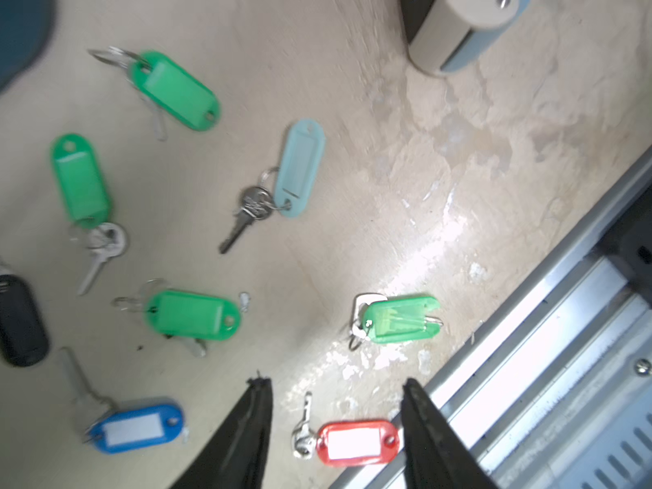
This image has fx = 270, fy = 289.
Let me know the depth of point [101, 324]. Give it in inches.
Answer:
~6.0 inches
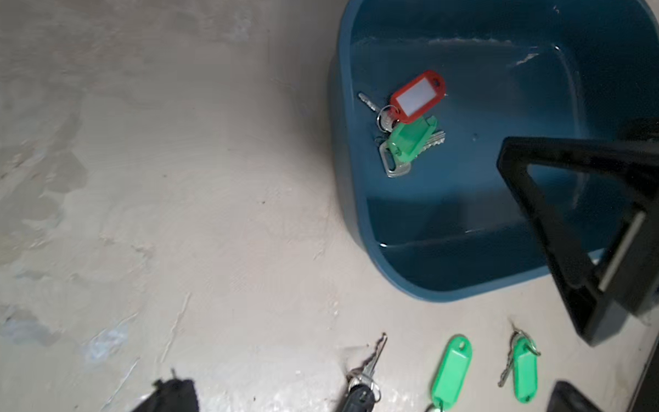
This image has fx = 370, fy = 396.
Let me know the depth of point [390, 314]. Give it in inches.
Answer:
~9.7 inches
